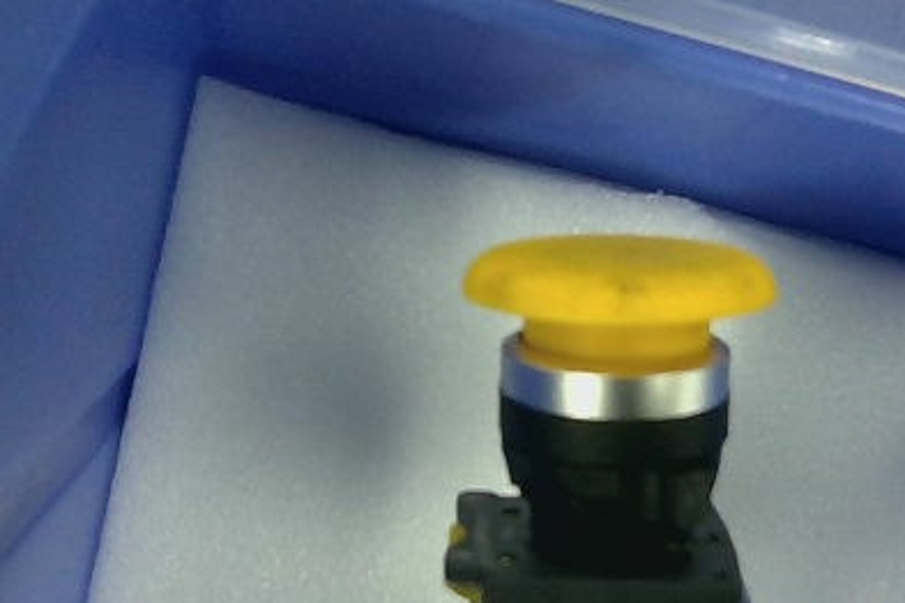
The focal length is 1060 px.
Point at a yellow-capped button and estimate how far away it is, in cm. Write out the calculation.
Pixel: (632, 304)
Endpoints: (482, 303), (767, 303)
Apparent span = 767 - 482 = 285 px
Actual span: about 3.9 cm
Depth = focal length * actual span / apparent span = 1060 * 3.9 / 285 = 14.5 cm
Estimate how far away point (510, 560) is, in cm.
13.8
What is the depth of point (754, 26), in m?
0.149
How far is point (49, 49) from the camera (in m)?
0.115
